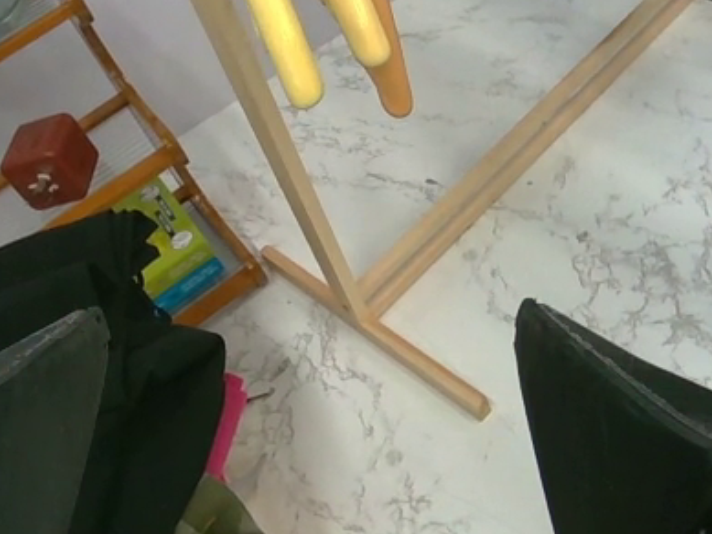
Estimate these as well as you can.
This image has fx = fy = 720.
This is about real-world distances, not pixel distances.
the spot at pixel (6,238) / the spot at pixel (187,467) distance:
36 cm
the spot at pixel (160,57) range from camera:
83 cm
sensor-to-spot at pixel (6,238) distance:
64 cm
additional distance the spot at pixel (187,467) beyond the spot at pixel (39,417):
28 cm
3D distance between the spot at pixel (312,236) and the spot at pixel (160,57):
44 cm
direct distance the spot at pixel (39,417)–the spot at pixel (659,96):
70 cm
